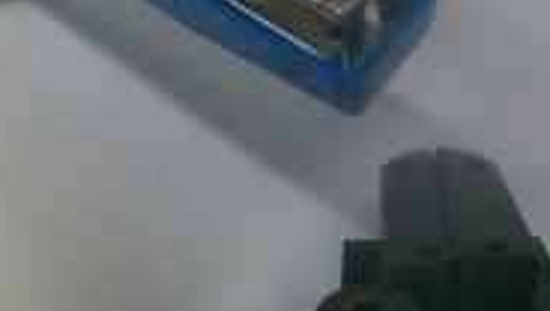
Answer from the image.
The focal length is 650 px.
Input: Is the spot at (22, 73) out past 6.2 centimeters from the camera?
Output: yes
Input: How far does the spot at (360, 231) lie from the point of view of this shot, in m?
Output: The camera is 0.117 meters from the spot at (360, 231).
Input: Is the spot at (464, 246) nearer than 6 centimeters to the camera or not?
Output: no
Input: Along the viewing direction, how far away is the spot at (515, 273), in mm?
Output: Its depth is about 72 millimeters.
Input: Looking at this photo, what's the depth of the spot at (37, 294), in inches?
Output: About 4.7 inches from the camera.
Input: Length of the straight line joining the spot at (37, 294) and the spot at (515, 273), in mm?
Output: It comes to 83 millimeters.
